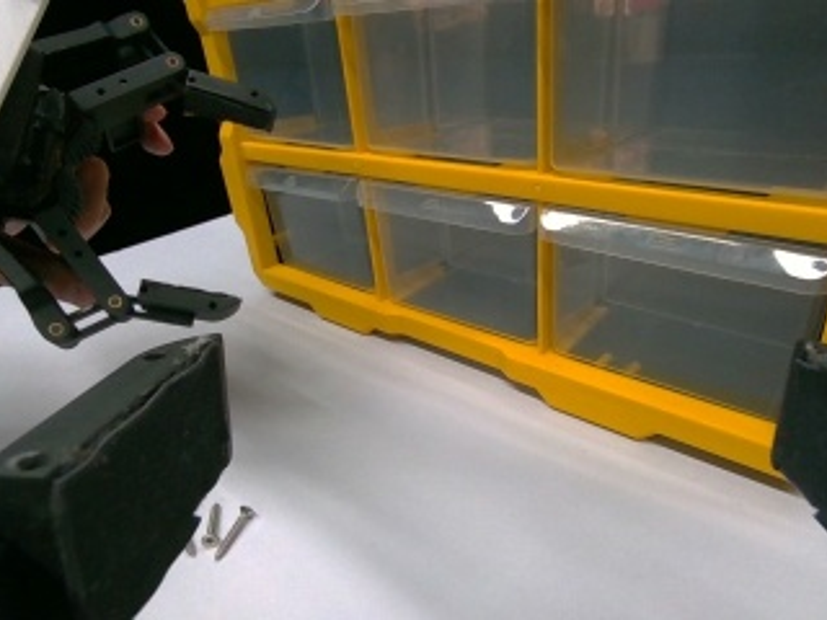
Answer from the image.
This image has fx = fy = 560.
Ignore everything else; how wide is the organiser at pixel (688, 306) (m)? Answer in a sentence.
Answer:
The span of the organiser at pixel (688, 306) from edge to edge is 0.111m.
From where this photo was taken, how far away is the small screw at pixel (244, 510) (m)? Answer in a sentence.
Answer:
The z-distance from the camera to the small screw at pixel (244, 510) is 0.249m.
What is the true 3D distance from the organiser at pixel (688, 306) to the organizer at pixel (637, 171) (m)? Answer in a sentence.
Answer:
From the organiser at pixel (688, 306) to the organizer at pixel (637, 171) it is 0.062m.
